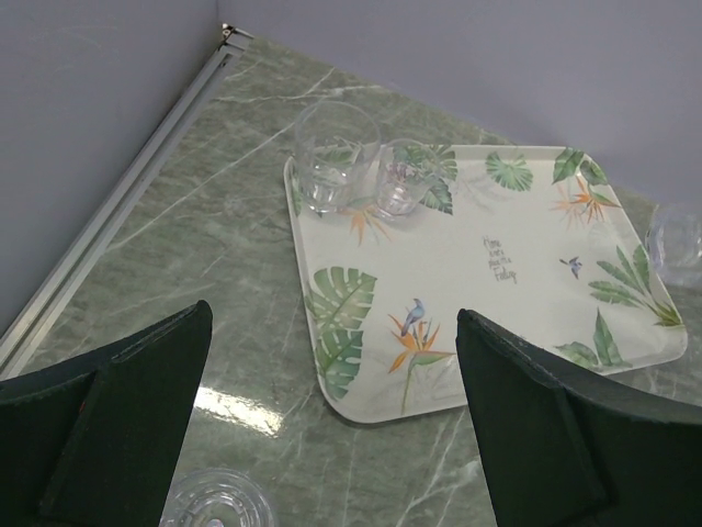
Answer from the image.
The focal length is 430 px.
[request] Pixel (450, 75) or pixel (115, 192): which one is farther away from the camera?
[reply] Probably pixel (450, 75).
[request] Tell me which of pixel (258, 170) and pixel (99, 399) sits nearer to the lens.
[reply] That would be pixel (99, 399).
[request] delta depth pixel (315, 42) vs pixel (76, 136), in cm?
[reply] Around 19.4 cm deeper.
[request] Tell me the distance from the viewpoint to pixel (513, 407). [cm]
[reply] 9.7 cm.
